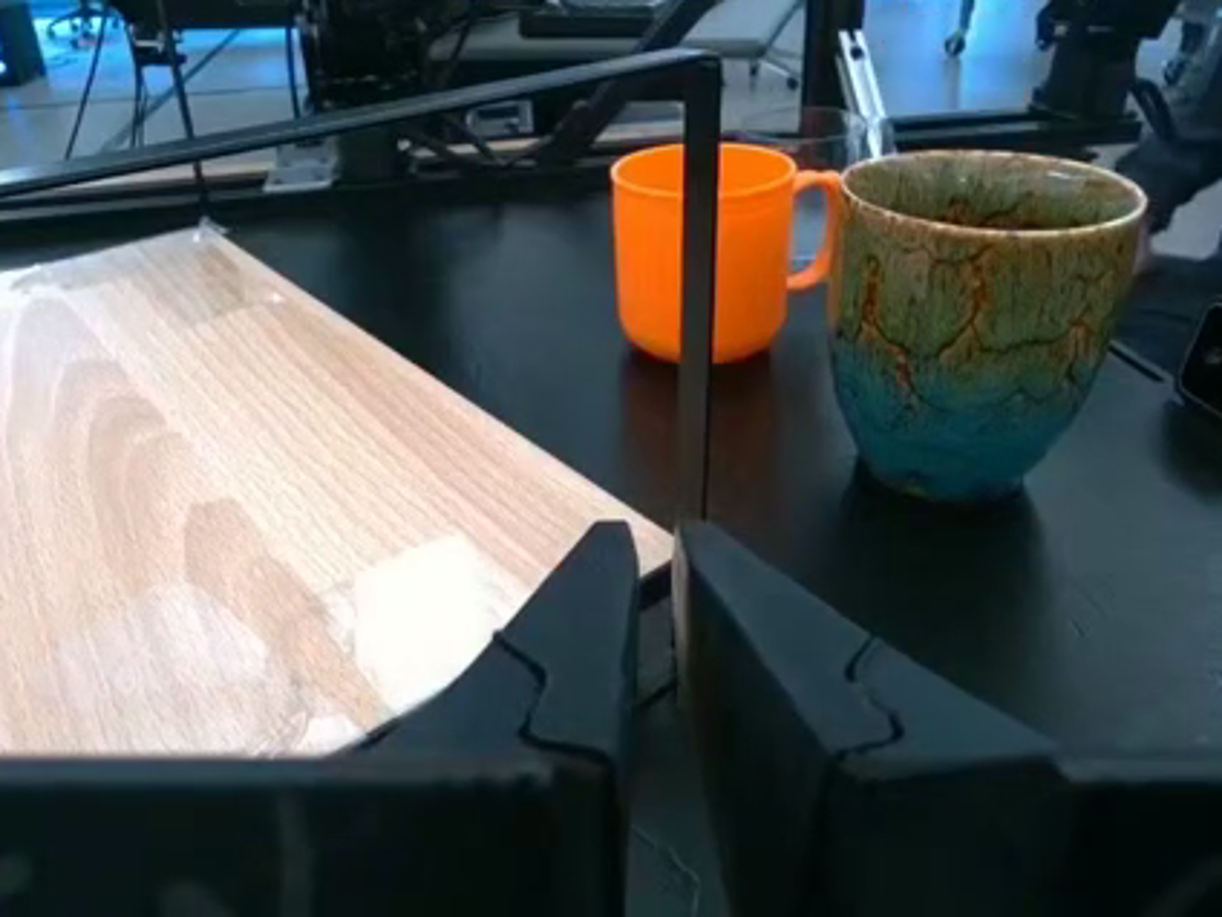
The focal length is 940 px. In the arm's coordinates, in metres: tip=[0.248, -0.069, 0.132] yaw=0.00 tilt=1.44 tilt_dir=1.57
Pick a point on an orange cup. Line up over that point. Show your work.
Orange cup: at (765, 180)
Going straight down, the gripper lands: below the picture
Error right in the picture: about 0.082 m
Error up in the picture: about 0.358 m
Picture right, in the arm's axes = (cos(yaw), sin(yaw)) = (cos(0.00), sin(0.00)) = (1.000, 0.000)
Picture up, in the arm's axes = (-sin(yaw), cos(yaw)) = (0.000, 1.000)
Move = error right * picture right + error up * picture up = 0.082 * (1.000, 0.000) + 0.358 * (0.000, 1.000) = (0.082, 0.358) m
New position = tip + move = (0.248, -0.069) + (0.082, 0.358) = (0.330, 0.289) m
Distance to move = sqrt(0.082^2 + 0.358^2) = 0.367 m
Already lined up (within 0.02 m)? 0.367 >= 0.02, so no
